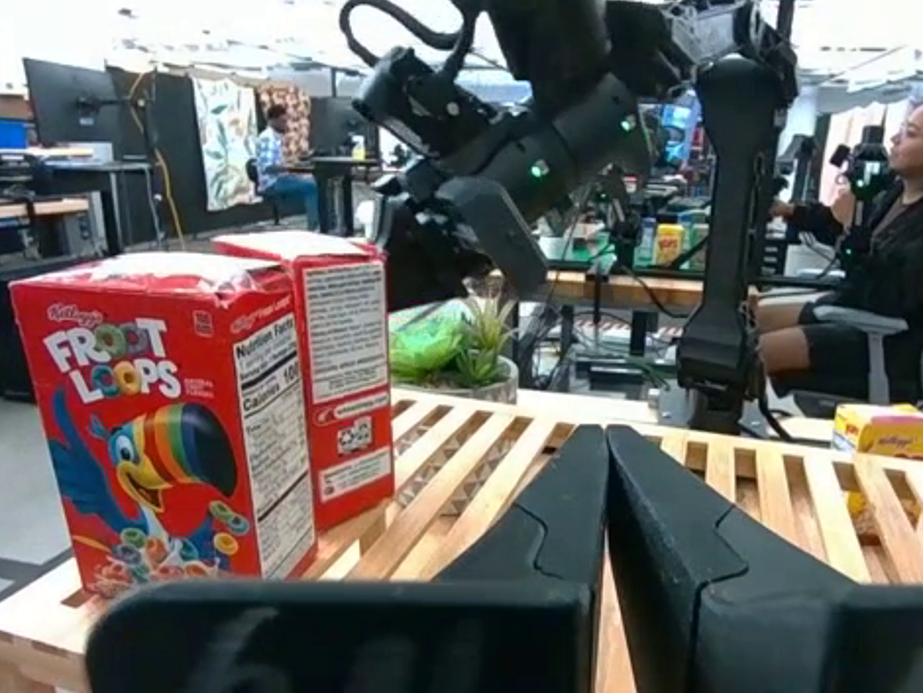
the nutrition label at (344, 289) range from camera (centimeters) = 26
real distance the nutrition label at (344, 289) to the yellow box at (890, 430) (centimeters) = 46
max dimension of the nutrition label at (344, 289) (centimeters) = 5
